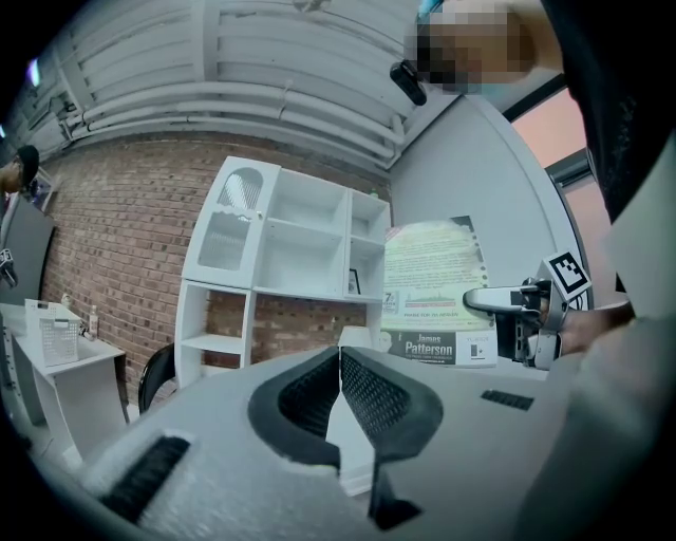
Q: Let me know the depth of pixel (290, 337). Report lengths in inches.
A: Around 34.7 inches
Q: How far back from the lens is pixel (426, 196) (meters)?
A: Around 1.092 meters
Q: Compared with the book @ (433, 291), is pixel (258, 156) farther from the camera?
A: Yes
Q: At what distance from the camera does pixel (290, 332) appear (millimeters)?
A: Around 888 millimeters
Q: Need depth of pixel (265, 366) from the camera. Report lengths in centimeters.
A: Around 8.1 centimeters
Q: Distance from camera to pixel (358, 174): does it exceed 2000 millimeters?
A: No
